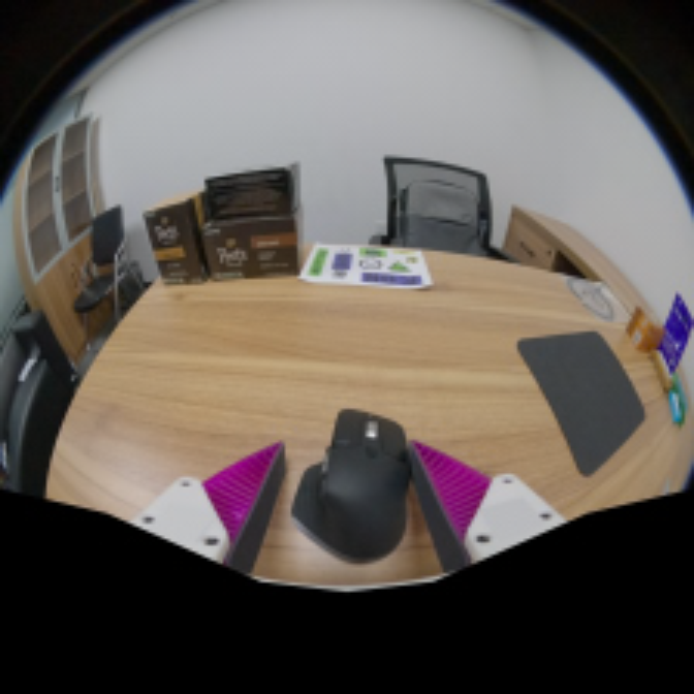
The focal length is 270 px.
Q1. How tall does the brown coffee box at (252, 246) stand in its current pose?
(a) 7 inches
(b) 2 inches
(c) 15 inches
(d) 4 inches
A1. d

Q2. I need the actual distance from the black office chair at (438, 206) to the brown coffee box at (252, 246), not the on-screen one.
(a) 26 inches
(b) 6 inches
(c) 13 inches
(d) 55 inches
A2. a

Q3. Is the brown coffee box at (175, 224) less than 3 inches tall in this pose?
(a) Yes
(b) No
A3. b

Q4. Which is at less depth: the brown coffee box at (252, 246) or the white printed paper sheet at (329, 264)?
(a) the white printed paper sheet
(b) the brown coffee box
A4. b

